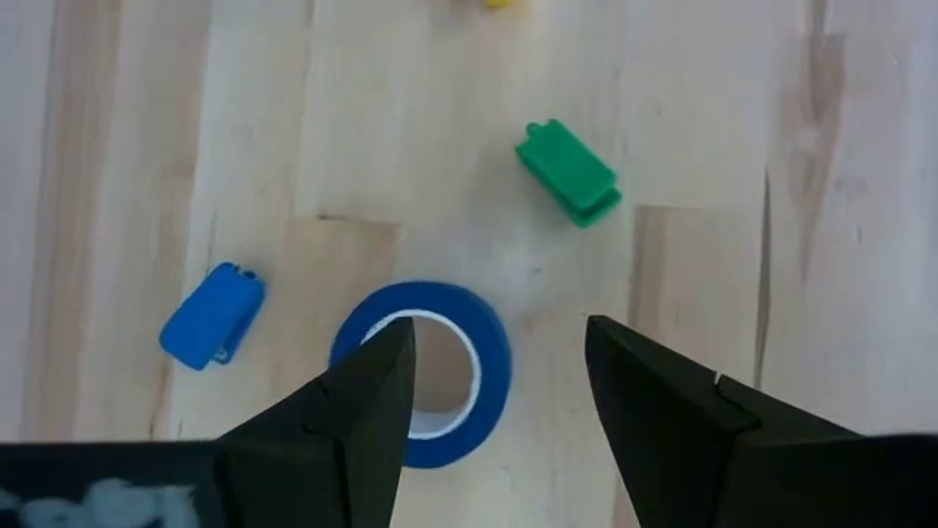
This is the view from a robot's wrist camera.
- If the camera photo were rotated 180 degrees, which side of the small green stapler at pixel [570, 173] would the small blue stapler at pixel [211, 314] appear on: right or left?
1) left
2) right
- 2
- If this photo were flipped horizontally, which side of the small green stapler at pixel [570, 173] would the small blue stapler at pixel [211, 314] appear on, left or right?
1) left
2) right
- 2
